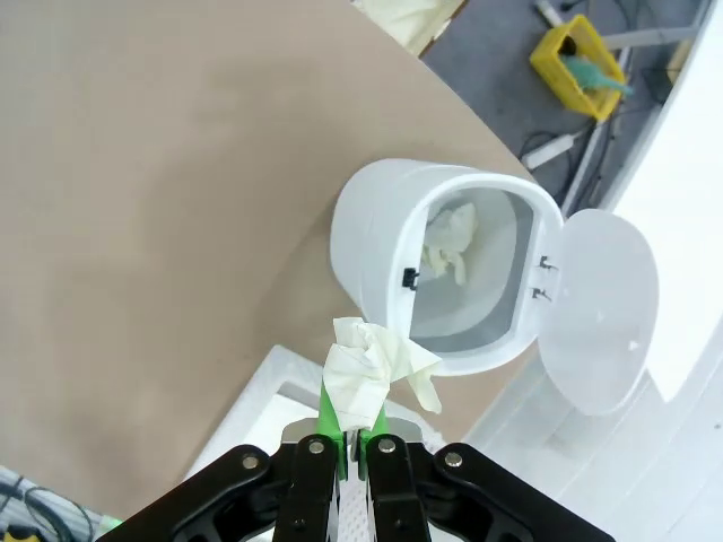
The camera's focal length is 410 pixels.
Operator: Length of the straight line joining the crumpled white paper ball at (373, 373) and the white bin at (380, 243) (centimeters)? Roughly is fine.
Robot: The distance is about 12 centimeters.
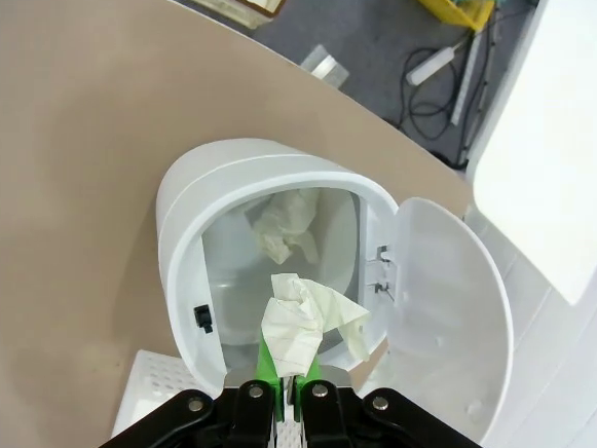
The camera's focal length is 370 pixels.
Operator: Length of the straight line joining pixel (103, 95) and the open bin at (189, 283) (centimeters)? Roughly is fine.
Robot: The distance is about 17 centimeters.
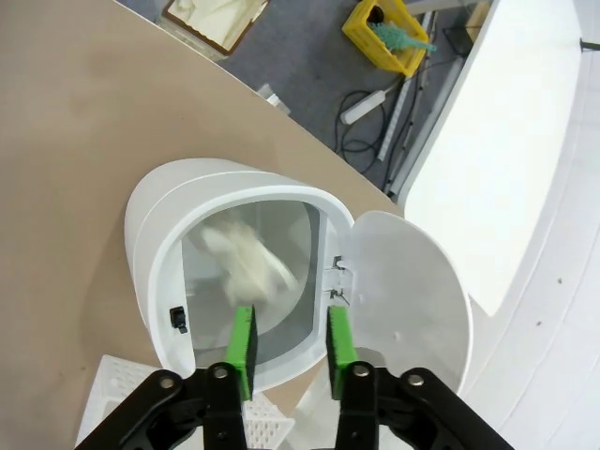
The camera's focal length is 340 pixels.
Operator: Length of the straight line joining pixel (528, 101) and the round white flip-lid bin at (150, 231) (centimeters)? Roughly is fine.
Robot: The distance is about 79 centimeters.
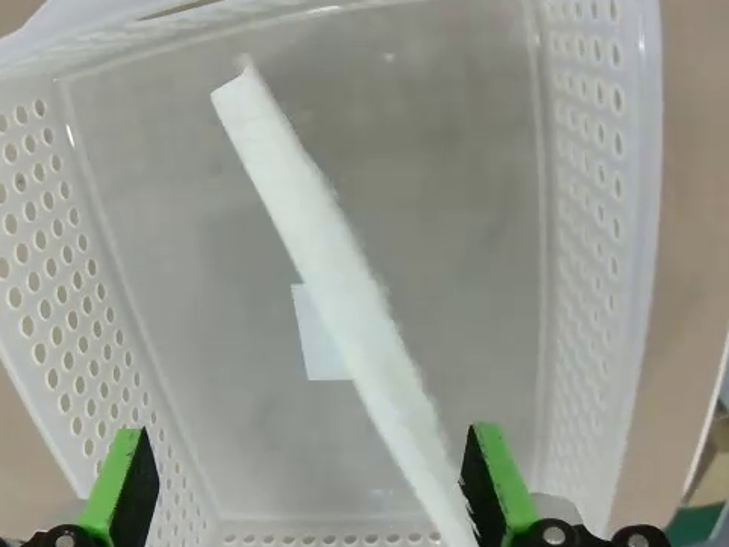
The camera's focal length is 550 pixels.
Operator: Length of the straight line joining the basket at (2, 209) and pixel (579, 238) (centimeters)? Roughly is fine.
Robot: The distance is about 20 centimeters.
